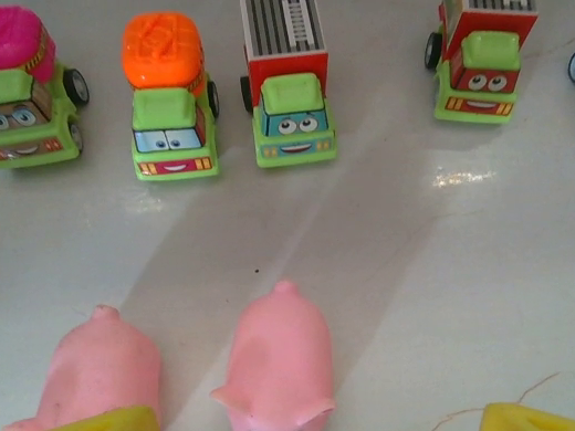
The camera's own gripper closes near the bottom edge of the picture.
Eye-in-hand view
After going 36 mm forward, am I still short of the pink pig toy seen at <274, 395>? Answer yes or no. no
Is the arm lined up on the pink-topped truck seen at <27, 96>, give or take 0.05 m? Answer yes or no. no
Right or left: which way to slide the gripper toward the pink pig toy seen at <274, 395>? left
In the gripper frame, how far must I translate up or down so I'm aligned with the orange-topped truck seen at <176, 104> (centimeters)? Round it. up: 6 cm
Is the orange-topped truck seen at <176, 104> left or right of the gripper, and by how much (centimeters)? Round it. left: 5 cm
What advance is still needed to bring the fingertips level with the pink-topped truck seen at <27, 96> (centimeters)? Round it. 8 cm
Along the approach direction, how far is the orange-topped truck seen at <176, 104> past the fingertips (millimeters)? 78 mm
